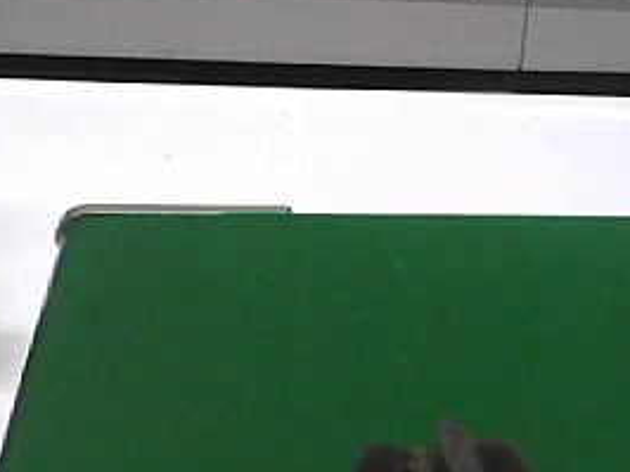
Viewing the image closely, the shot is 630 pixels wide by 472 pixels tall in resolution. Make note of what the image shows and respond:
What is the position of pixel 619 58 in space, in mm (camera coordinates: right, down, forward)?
(156, -91, 585)

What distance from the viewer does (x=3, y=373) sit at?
452mm

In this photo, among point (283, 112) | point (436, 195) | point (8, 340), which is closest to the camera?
point (8, 340)

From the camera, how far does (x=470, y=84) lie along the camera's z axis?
0.600 metres

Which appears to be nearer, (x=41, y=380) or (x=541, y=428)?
(x=541, y=428)

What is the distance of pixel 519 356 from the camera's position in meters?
0.357

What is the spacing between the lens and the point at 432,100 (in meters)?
0.588

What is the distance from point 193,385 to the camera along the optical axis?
1.157 ft

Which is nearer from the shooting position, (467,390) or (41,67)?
(467,390)

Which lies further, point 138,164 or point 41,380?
point 138,164

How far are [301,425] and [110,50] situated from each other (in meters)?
0.319

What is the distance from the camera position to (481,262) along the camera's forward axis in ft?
1.282

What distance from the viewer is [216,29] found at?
0.588m

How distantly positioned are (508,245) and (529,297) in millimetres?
26

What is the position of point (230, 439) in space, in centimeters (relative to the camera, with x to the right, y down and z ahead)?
(-2.4, 5.8, 33.6)

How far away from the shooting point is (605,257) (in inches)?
15.40

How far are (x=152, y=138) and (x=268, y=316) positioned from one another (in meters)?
0.214

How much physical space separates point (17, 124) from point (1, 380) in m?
0.167

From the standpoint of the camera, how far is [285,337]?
36.7cm

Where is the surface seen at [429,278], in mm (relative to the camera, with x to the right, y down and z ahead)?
(38, 14, 386)

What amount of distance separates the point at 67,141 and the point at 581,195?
243 mm

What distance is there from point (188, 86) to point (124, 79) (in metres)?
0.036

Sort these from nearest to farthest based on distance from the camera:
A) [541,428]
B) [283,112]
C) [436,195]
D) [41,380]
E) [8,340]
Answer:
[541,428] < [41,380] < [8,340] < [436,195] < [283,112]
